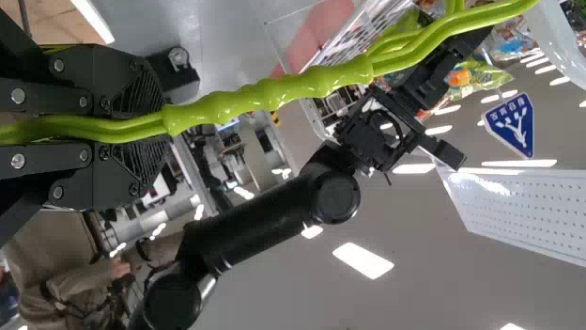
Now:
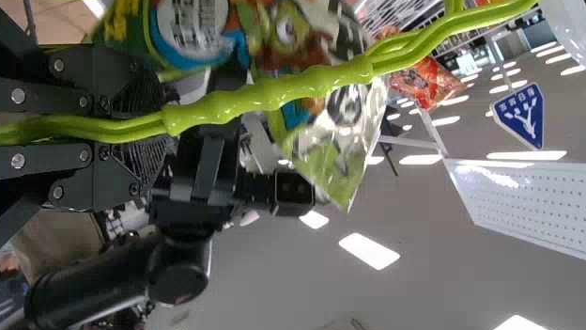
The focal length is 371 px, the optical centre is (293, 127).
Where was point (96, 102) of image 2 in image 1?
on the gripper
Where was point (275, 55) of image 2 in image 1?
moved
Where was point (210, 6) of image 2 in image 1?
moved
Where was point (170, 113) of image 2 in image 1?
moved
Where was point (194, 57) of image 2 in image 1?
moved
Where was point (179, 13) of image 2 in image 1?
moved
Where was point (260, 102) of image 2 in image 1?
moved
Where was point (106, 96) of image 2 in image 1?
on the gripper
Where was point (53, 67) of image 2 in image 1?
on the gripper
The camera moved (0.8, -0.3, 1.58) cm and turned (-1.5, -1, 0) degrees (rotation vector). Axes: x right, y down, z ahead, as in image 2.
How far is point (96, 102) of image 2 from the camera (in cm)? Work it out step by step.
Match in image 1: it moves with the camera, so can't triangulate
Estimated depth ≈ 13.4 cm
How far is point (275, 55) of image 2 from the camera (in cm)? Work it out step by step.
Match in image 1: it moved, so can't triangulate
Estimated depth ≈ 19.8 cm
